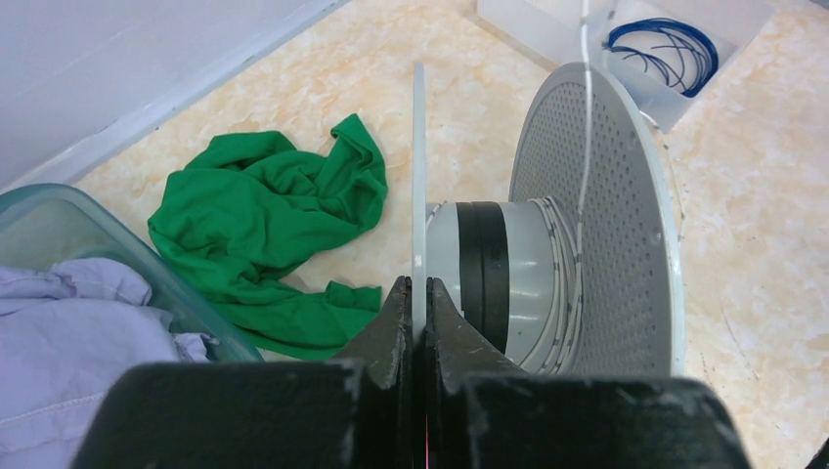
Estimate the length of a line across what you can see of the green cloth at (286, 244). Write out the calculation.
Real span ~ 17.5 cm
Edge pixels: (169, 263), (365, 232)
Span in pixels = sqrt((365 - 169)**2 + (263 - 232)**2) = 198 px
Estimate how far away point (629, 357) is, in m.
0.122
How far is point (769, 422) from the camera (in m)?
0.357
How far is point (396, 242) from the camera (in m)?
0.441
